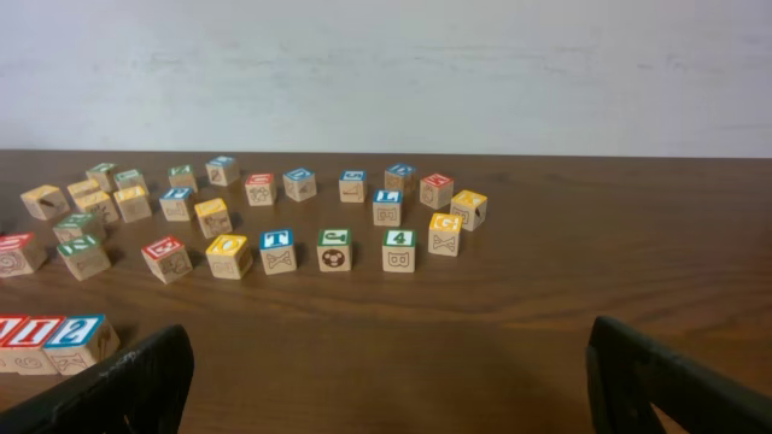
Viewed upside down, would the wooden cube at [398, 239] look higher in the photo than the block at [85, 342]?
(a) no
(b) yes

(a)

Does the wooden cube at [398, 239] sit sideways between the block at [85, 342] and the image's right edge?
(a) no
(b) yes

(b)

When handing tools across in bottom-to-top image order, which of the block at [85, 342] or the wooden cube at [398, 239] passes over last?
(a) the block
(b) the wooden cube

(b)

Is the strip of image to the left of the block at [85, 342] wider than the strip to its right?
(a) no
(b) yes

(a)

